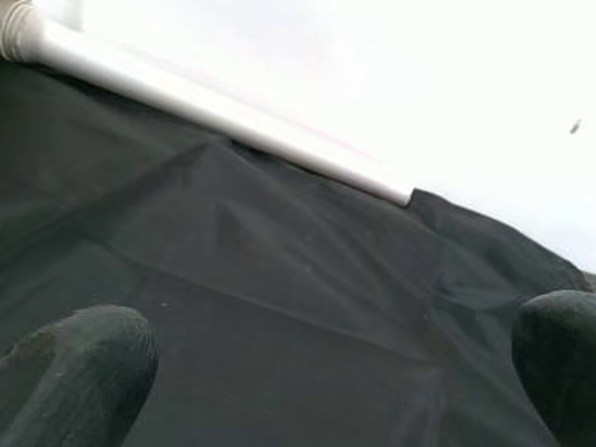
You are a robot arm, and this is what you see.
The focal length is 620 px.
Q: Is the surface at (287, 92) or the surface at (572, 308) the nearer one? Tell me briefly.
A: The surface at (572, 308), by the look of it.
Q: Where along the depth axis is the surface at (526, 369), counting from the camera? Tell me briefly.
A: Somewhere near 9.8 centimetres.
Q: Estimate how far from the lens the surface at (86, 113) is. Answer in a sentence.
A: It's 43.5 centimetres away.
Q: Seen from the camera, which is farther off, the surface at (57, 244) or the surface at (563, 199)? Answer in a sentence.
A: It would be the surface at (563, 199).
